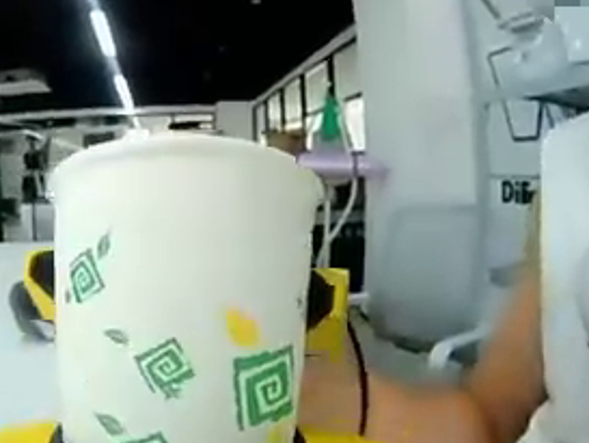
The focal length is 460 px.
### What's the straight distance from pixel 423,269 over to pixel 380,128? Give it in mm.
1434 millimeters.

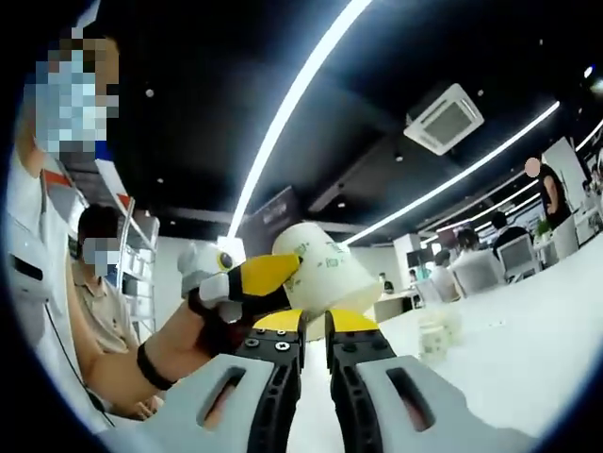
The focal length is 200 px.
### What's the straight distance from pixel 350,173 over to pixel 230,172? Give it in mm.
2121 millimeters.

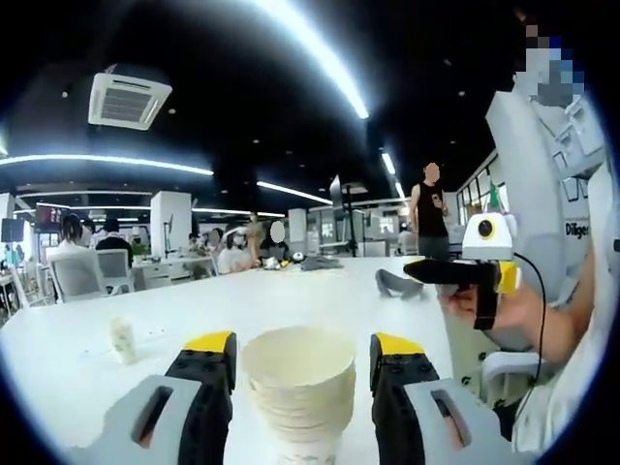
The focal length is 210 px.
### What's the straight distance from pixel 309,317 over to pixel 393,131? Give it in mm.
3450 millimeters.

